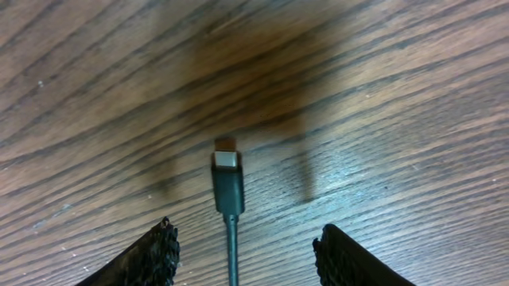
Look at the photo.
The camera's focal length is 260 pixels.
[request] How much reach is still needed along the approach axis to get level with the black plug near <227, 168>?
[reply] About 1.4 centimetres along the axis.
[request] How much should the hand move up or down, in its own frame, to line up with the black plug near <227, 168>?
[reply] The gripper should go 2.1 centimetres up.
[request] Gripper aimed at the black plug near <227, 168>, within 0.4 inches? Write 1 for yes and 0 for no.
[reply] 0
